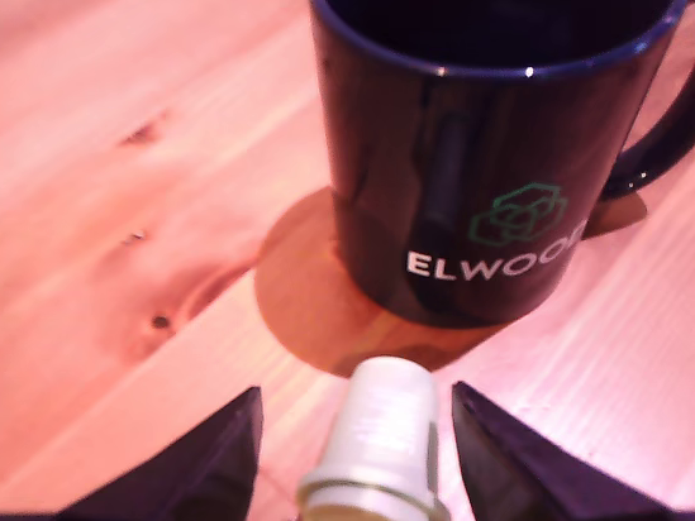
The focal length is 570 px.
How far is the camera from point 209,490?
9.7 centimetres

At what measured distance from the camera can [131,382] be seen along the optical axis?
17.9cm

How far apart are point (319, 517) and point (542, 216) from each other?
8.8cm

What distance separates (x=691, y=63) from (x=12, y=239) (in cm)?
28.9

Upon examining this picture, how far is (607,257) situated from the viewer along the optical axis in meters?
0.199

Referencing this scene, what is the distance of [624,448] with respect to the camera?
16.2cm

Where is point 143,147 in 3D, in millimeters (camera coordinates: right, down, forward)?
(-87, -48, 243)

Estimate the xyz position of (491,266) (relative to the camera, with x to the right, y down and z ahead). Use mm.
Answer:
(39, 2, 157)

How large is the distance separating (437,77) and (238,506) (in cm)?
9.2

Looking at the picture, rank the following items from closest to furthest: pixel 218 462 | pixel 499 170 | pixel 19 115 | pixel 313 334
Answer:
pixel 218 462
pixel 499 170
pixel 313 334
pixel 19 115

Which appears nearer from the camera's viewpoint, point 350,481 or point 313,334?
point 350,481

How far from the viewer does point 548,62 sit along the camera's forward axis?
0.176 metres

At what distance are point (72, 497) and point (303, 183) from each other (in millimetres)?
133

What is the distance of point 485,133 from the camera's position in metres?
0.120

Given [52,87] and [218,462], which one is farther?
[52,87]

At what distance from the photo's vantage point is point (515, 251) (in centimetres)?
15.3

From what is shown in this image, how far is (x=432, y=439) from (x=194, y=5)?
26.8cm

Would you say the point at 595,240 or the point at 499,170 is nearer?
the point at 499,170

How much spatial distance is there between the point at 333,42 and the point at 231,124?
136 mm

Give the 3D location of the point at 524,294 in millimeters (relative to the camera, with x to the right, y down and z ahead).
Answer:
(53, 10, 175)

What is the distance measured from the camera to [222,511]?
103 millimetres

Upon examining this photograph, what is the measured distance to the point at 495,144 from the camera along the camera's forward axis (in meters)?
0.122

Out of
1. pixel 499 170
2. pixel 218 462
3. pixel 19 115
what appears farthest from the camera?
pixel 19 115
